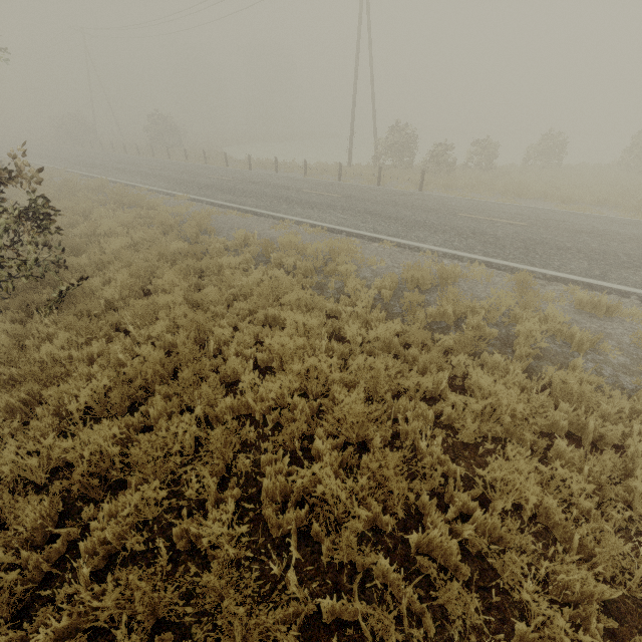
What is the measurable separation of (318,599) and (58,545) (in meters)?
2.51

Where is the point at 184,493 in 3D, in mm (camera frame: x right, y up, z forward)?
(-1540, -1935, 3611)

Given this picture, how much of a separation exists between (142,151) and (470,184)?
3122 centimetres

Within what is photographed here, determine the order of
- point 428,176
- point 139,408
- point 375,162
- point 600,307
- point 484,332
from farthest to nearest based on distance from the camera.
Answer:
point 375,162 > point 428,176 > point 600,307 > point 484,332 > point 139,408

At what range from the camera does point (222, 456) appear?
3730mm

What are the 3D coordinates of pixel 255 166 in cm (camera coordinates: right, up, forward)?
(-493, 1163, 2408)

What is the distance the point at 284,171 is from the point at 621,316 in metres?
20.6

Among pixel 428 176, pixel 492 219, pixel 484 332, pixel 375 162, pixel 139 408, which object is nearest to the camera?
pixel 139 408

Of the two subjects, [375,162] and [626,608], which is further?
[375,162]

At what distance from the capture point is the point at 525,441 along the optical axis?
404 cm

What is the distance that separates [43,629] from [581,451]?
5.22m

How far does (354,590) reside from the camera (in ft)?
9.12

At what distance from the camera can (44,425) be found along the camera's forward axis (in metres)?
4.06

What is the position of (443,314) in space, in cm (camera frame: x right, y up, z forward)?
(237, 13, 620)

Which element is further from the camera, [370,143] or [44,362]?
[370,143]

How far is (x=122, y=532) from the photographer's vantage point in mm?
3107

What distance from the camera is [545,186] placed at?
50.2ft

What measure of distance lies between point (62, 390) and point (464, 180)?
20300 millimetres

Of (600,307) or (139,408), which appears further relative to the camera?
(600,307)

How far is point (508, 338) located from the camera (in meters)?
5.80
